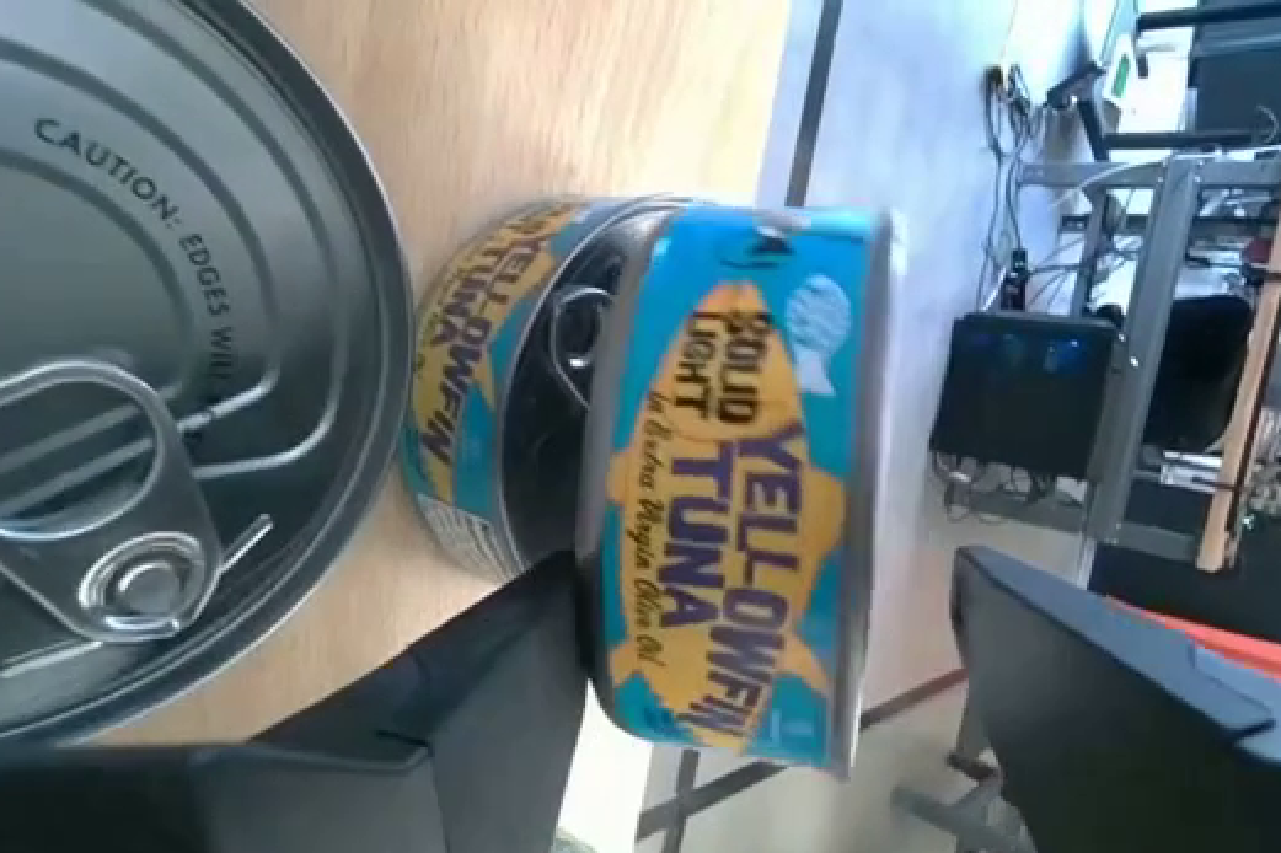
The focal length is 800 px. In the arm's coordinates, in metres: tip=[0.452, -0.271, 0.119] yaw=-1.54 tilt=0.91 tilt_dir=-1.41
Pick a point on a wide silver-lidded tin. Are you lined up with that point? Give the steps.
Wide silver-lidded tin: at (106, 369)
Spot straight below the gripper: (581, 517)
Offset right in the picture ≈ -0.061 m
Offset up in the picture ≈ 0.032 m
Picture right, in the arm's axes = (cos(yaw), sin(yaw)) = (cos(-1.54), sin(-1.54)) = (0.031, -1.000)
Picture up, in the arm's axes = (-sin(yaw), cos(yaw)) = (1.000, 0.031)
Move = offset right · picture right + offset up · picture up = -0.061 · (0.031, -1.000) + 0.032 · (1.000, 0.031) = (0.030, 0.062) m
Goal = tip + move = (0.452, -0.271) + (0.030, 0.062) = (0.482, -0.209) m
Length of the move = √(0.030² + 0.062²) = 0.069 m
Lined up (within 0.02 m)? 0.069 ≥ 0.02, so no
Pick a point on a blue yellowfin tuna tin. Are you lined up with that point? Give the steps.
Blue yellowfin tuna tin: at (731, 468)
Spot straight below the gripper: (581, 517)
Offset right in the picture ≈ -0.016 m, ignoring height (the point only appears right of the landing spot because of the viewpoint)
Offset up in the picture ≈ 0.021 m
Picture right, in the arm's axes = (cos(yaw), sin(yaw)) = (cos(-1.54), sin(-1.54)) = (0.031, -1.000)
Picture up, in the arm's axes = (-sin(yaw), cos(yaw)) = (1.000, 0.031)
Move = offset right · picture right + offset up · picture up = -0.016 · (0.031, -1.000) + 0.021 · (1.000, 0.031) = (0.021, 0.017) m
Goal = tip + move = (0.452, -0.271) + (0.021, 0.017) = (0.473, -0.254) m
Length of the move = √(0.021² + 0.017²) = 0.027 m
Lined up (within 0.02 m)? 0.027 ≥ 0.02, so no
